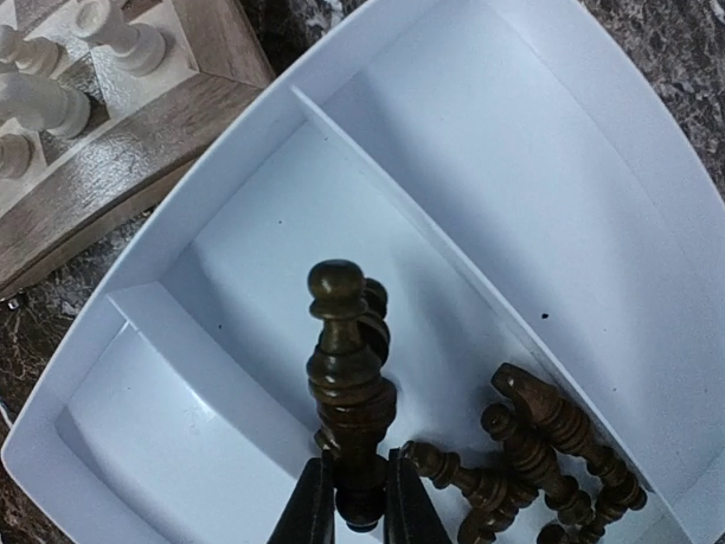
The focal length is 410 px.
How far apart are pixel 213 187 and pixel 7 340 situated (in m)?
0.140

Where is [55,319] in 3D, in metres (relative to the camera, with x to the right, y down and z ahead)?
(-0.131, 0.021, 0.138)

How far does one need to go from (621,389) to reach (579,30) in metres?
0.135

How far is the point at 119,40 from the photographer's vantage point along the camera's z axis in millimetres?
85

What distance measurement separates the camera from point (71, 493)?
0.127 meters

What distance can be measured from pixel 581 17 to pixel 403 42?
61 mm

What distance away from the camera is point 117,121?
0.106 meters

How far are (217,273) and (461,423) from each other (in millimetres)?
103

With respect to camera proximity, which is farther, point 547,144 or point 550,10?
point 547,144

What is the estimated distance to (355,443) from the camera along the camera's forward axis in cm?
7.9

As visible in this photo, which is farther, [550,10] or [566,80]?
[566,80]

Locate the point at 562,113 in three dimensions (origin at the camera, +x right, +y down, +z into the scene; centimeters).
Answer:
(7.2, -5.7, 12.7)

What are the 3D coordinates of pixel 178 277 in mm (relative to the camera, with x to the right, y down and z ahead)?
(-65, 2, 134)

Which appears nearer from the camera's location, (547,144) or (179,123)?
(179,123)

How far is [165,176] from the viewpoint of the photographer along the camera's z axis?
0.111 metres

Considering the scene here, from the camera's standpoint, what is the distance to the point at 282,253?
133 millimetres

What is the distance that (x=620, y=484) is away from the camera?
5.22 inches

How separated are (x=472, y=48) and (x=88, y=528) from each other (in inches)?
9.54

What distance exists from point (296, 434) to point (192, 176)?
91mm

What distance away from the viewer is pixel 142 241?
0.328ft

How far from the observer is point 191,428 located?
0.140m
